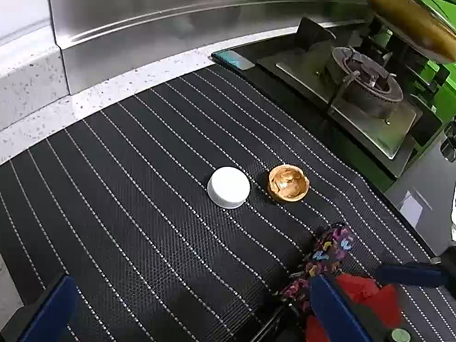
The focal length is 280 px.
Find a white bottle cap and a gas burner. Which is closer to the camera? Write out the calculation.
White bottle cap: pixel (228, 188), depth ~ 21.3 cm
Gas burner: pixel (370, 87), depth ~ 28.6 cm
Comparison: 21.3 < 28.6
Answer: white bottle cap
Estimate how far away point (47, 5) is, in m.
0.184
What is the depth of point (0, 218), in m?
0.187
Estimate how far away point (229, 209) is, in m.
0.218
